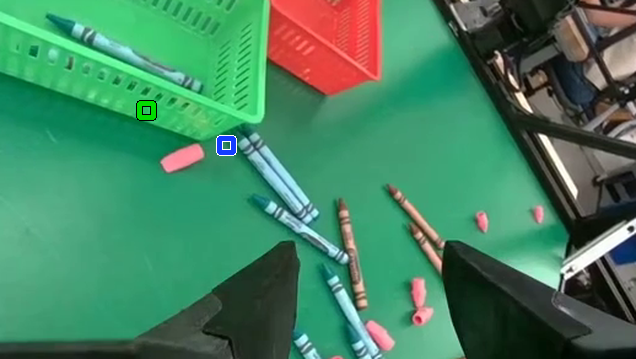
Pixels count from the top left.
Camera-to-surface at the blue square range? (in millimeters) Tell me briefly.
About 289 mm from the camera.

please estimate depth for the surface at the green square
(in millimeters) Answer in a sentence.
It's roughly 237 mm from the lens.

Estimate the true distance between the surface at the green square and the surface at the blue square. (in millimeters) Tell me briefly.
Straight line: 65 mm.

